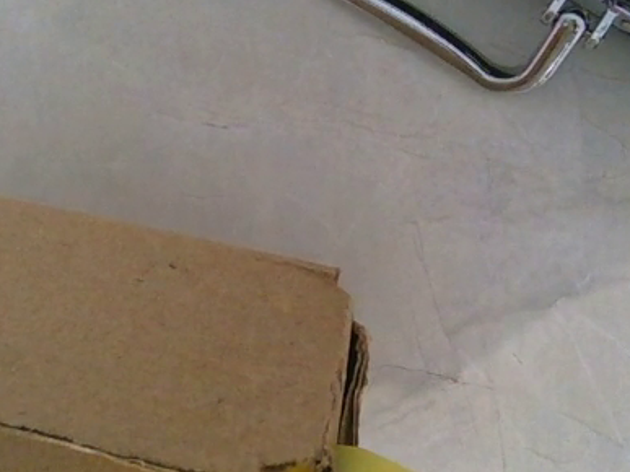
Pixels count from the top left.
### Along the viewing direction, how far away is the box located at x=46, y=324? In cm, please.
8.9

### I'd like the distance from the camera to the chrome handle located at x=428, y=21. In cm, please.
21.6

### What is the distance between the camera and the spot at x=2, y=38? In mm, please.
244

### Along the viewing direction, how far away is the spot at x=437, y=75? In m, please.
0.226

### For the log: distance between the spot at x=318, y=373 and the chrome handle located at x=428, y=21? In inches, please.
6.4

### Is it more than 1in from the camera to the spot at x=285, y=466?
Yes

